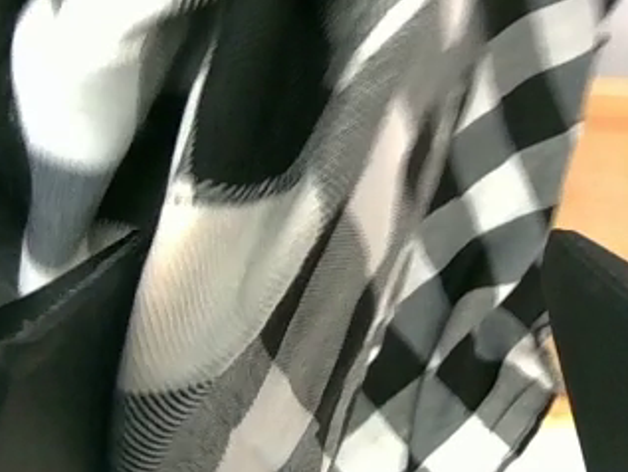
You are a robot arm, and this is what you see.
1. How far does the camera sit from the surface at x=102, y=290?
11.6 cm
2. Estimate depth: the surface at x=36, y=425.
9.4 cm
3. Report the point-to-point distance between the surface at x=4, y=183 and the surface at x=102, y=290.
15.6 cm
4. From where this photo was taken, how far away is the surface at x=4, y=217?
26.2 cm
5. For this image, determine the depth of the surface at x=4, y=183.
25.5 cm
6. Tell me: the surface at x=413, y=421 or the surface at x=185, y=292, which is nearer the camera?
the surface at x=185, y=292
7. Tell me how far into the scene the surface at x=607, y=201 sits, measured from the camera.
54.3 cm
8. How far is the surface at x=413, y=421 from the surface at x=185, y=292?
36.4 cm
